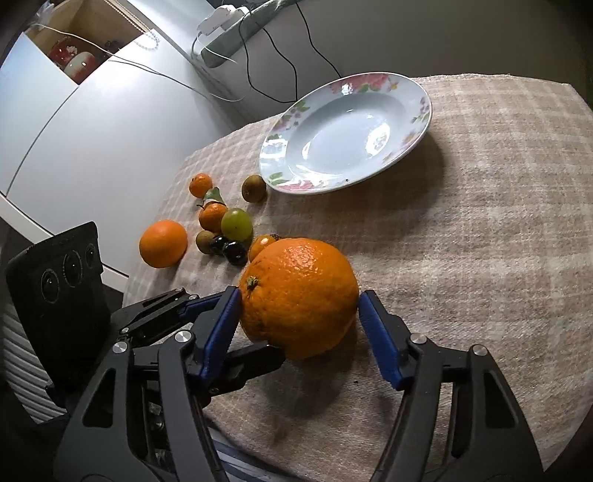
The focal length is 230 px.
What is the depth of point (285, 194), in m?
0.237
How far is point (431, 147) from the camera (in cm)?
16.5
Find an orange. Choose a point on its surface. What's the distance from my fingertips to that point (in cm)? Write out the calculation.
Where the fingertips would meet: pixel (299, 297), depth ≈ 12.9 cm
Orange: pixel (299, 288), depth ≈ 10.6 cm
Forward = object depth - fingertip depth = 10.6 - 12.9 = -2.3 cm
Right of the fingertips ≈ 0.0 cm
Down from the fingertips ≈ -1.1 cm
Distance = √(forward² + right² + down²) = √((-2.3)² + 0.0² + (-1.1)²) = 2.5 cm
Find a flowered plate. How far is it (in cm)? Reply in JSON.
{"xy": [357, 124], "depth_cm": 21.6}
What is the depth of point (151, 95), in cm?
44.1
